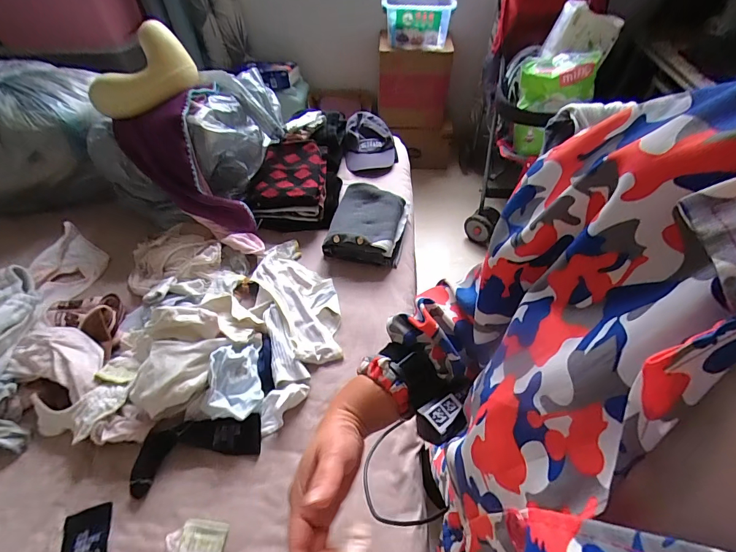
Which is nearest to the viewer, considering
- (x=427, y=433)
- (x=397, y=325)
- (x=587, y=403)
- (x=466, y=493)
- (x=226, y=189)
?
(x=587, y=403)

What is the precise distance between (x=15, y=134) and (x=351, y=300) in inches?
36.63

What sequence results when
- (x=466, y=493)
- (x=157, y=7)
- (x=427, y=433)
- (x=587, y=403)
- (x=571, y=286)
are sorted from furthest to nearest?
(x=157, y=7) → (x=427, y=433) → (x=466, y=493) → (x=571, y=286) → (x=587, y=403)

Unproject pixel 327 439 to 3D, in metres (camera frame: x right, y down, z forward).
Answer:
(-0.035, 0.140, 0.328)

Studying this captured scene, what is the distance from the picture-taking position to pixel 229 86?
3.365ft

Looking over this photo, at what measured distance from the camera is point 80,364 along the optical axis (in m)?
0.77

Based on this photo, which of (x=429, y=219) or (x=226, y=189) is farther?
(x=429, y=219)

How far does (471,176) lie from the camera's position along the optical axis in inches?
74.92

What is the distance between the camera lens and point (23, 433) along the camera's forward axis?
745 millimetres

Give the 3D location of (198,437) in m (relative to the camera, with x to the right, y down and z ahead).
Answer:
(-0.333, 0.316, 0.750)

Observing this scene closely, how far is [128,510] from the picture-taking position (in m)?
0.68

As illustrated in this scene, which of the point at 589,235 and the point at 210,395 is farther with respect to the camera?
the point at 210,395

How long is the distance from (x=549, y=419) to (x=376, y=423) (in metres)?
0.21

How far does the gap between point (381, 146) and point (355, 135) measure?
0.298ft

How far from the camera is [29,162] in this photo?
3.235 feet

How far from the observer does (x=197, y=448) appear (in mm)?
737

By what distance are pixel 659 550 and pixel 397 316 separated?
0.955ft

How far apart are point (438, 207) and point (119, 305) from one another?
1433 mm

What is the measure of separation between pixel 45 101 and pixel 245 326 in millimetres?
798

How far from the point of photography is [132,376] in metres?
0.79

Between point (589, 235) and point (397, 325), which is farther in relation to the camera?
point (397, 325)

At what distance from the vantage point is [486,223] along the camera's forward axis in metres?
1.63

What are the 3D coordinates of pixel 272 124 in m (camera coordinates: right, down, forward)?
(-0.265, -0.417, 1.054)
